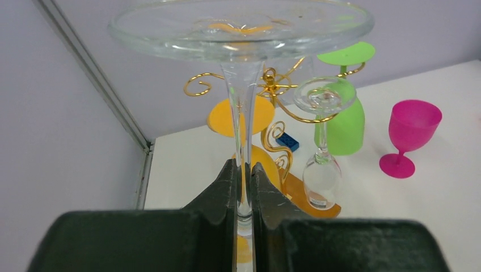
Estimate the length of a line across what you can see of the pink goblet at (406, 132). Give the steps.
Actual size ~ 18.2 cm
Edges: (387, 173), (423, 100)
Size in pixels = sqrt((423 - 387)**2 + (173 - 100)**2) = 81 px
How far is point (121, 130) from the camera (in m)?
0.741
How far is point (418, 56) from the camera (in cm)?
77.2
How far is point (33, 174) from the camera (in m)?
0.422
